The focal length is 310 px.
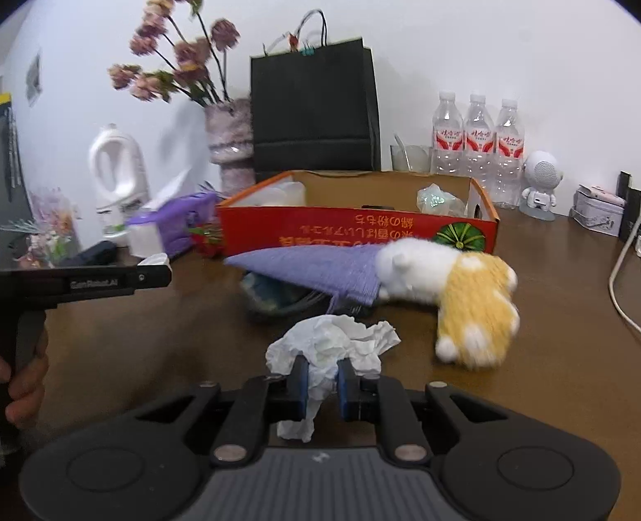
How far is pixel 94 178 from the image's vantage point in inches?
17.54

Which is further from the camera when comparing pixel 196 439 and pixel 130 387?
pixel 130 387

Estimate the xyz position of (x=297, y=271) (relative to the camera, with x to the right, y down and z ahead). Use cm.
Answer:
(-2.0, 1.0, 26.9)

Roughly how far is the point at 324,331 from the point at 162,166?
3.347ft

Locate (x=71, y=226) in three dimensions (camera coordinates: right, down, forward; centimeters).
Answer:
(-149.0, -24.7, 138.9)

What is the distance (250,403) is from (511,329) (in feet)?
0.582

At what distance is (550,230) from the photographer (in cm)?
43.4

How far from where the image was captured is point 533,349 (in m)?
0.202

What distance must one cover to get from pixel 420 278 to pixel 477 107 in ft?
1.556

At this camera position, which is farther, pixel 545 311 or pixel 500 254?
pixel 500 254

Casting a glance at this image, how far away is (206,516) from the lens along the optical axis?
0.033 metres

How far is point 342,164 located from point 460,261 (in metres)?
0.402

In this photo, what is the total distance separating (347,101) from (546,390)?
0.541 m

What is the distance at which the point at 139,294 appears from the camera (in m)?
0.338

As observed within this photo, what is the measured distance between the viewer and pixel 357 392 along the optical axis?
9.1 centimetres

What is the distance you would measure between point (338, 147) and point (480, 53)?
0.374 m

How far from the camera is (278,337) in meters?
0.250

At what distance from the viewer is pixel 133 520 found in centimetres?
2.8

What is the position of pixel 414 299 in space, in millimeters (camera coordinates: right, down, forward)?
(79, 32, 247)

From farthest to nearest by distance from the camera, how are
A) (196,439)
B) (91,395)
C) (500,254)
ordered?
(500,254) > (91,395) > (196,439)

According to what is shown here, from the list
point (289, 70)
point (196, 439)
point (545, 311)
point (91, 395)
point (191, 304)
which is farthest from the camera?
point (289, 70)

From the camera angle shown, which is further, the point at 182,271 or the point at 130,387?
the point at 182,271

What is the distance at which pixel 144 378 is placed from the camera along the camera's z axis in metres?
0.211
